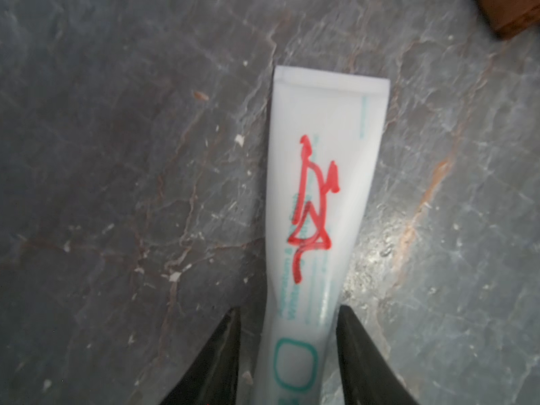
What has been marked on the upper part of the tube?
A red hand-drawn scribble
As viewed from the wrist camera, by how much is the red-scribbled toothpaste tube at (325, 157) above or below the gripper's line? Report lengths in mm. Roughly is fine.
up 62
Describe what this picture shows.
A white squeeze tube with a red scribble and teal print lies on a grey veined surface, with dark gripper fingers on either side of its lower part.
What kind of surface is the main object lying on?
Grey, stone-like surface with veins
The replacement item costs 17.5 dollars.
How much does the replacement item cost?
The replacement item costs 17.5 dollars.
